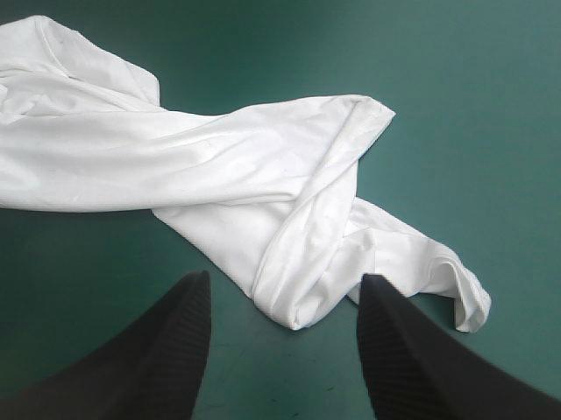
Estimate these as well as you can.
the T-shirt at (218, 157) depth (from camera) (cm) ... 40.6
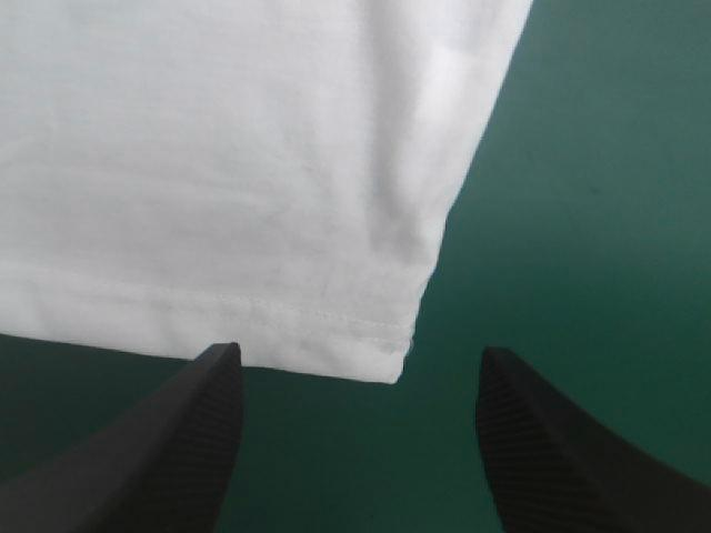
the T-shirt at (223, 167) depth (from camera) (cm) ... 15.1
